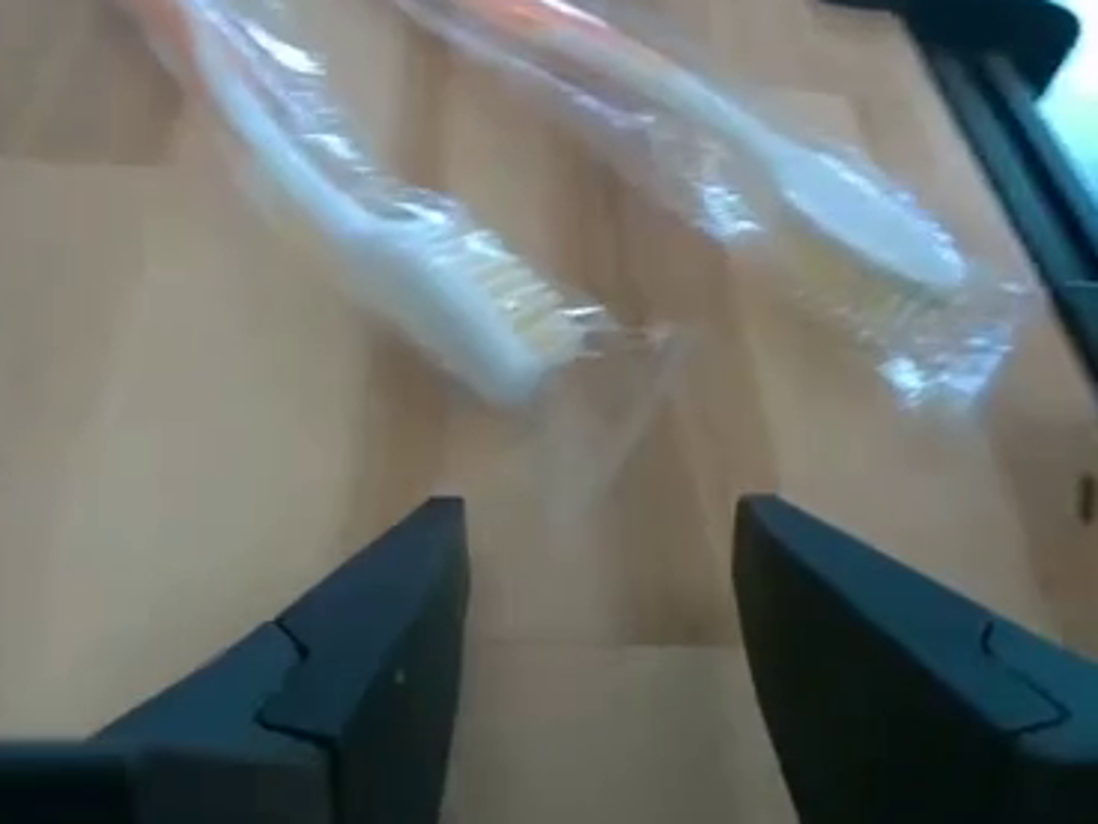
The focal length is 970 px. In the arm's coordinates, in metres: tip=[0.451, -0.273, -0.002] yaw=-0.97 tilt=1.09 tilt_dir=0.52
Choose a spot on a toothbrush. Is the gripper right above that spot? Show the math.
Toothbrush: pixel (484, 314)
Where the gripper would land: (595, 557)
Gap right in the picture: about -0.015 m
Gap up in the picture: about 0.032 m
Picture right, in the arm's axes = (cos(yaw), sin(yaw)) = (cos(-0.97), sin(-0.97)) = (0.565, -0.825)
Picture up, in the arm's axes = (-sin(yaw), cos(yaw)) = (0.825, 0.565)
Move = gap right * picture right + gap up * picture up = -0.015 * (0.565, -0.825) + 0.032 * (0.825, 0.565) = (0.018, 0.030) m
Target = tip + move = (0.451, -0.273) + (0.018, 0.030) = (0.469, -0.243) m
Length of the move = sqrt(0.018^2 + 0.030^2) = 0.035 m
Lined up (within 0.02 m)? 0.035 >= 0.02, so no
